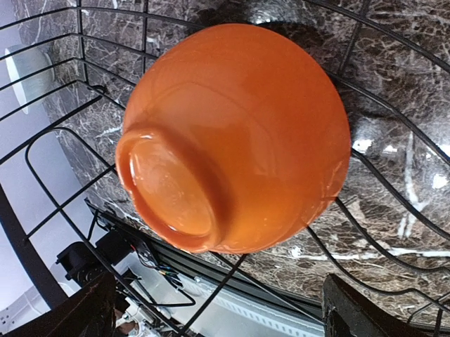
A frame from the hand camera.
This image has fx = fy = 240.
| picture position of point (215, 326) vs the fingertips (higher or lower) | lower |
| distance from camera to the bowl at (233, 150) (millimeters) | 70 |
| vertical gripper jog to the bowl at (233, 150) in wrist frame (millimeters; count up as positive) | 62 |
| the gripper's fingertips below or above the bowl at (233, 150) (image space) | below |
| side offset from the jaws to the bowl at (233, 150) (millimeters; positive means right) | 4 |
